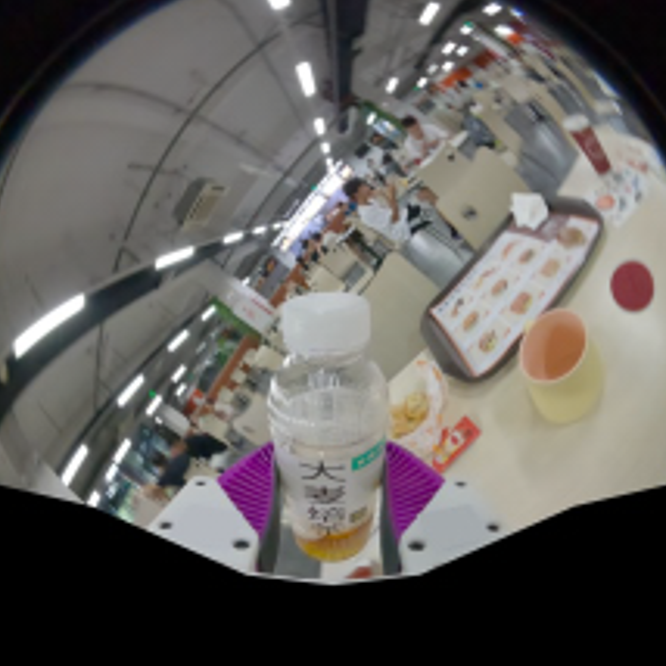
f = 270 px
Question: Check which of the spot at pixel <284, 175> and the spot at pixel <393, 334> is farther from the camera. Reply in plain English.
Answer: Measured from the camera, the farther of the spot at pixel <284, 175> and the spot at pixel <393, 334> is the spot at pixel <284, 175>.

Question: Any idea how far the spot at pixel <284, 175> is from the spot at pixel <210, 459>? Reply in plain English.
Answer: Between the spot at pixel <284, 175> and the spot at pixel <210, 459>, the distance is 7.11m.

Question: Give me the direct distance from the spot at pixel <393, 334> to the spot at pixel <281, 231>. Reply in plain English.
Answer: The 3D distance between the spot at pixel <393, 334> and the spot at pixel <281, 231> comes to 7.67m.

